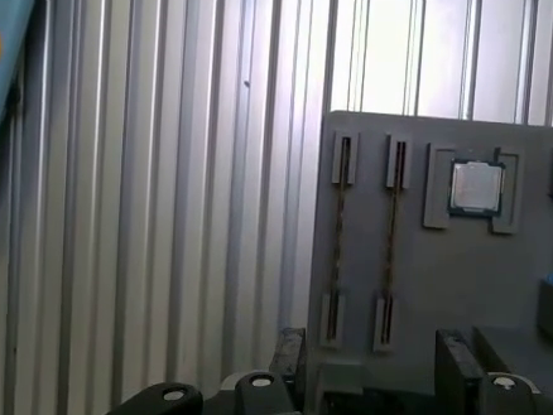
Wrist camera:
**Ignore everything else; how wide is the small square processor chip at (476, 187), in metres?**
0.034 m.

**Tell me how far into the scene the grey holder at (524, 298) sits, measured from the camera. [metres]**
0.346 m.

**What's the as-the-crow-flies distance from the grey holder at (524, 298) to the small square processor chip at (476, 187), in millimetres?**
88 mm.

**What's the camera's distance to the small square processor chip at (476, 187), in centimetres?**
33.1 cm.

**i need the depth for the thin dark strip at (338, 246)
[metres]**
0.345 m.

